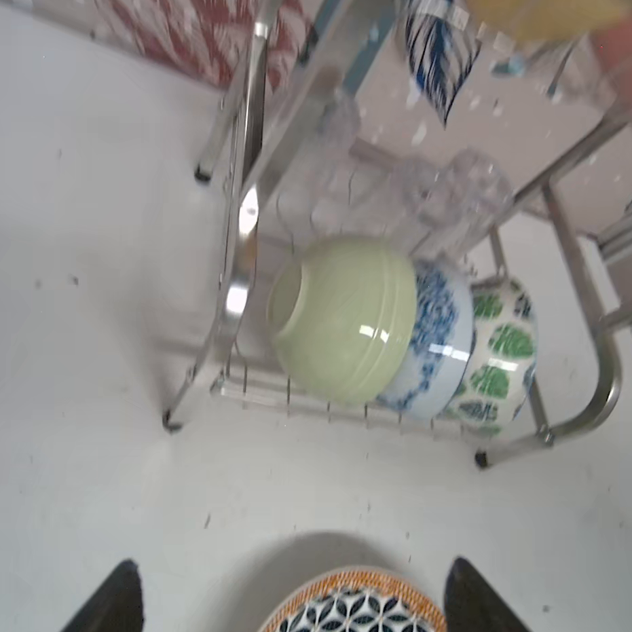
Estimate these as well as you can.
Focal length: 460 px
Vertical direction of the leaf-print bowl at (x=485, y=405) from the pale green bowl at (x=341, y=309) in the frame: down
The pale green bowl at (x=341, y=309) is offset from the blue-white bowl at (x=417, y=394), in the camera's directions, by 5.5 centimeters to the left, 5.3 centimeters up and 3.2 centimeters back.
Horizontal move in the image needed to bring the pale green bowl at (x=341, y=309) to the leaf-print bowl at (x=485, y=405): right.
